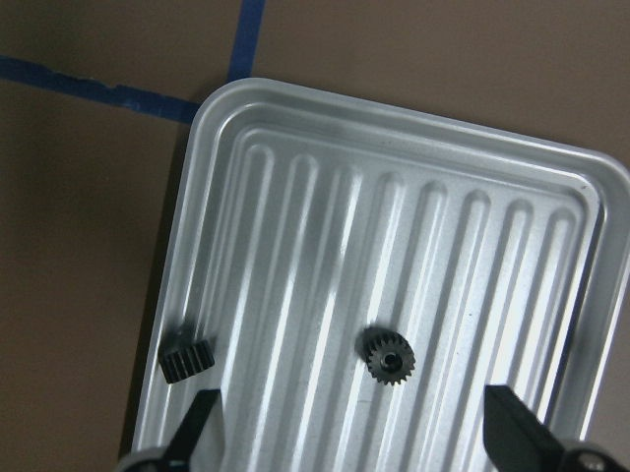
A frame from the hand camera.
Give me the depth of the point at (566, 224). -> Around 213 millimeters.
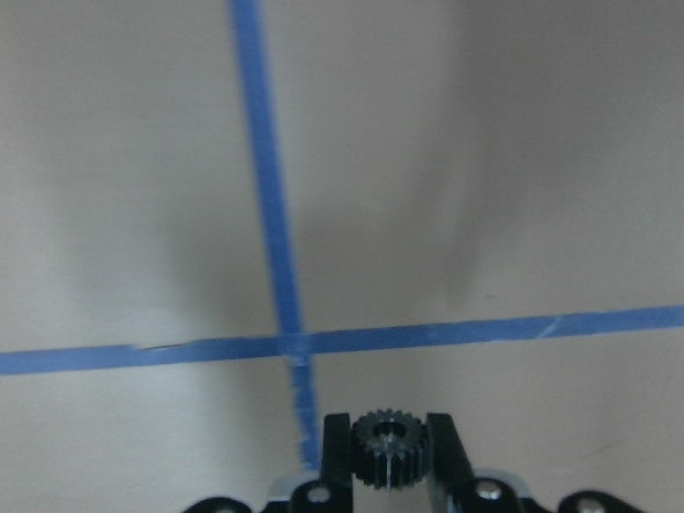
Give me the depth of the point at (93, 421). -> Around 227 millimeters.
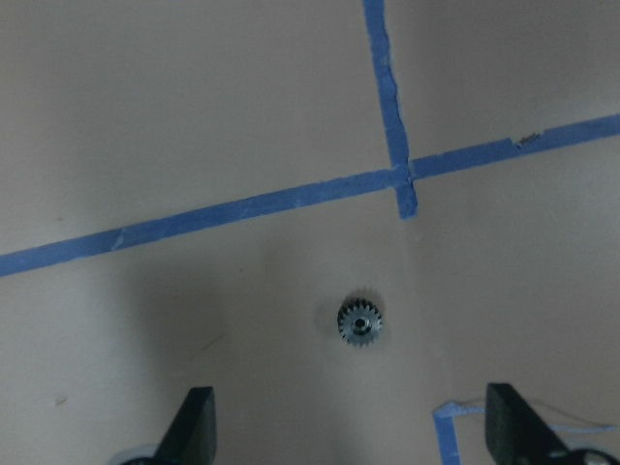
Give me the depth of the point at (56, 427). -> Around 230 millimeters.
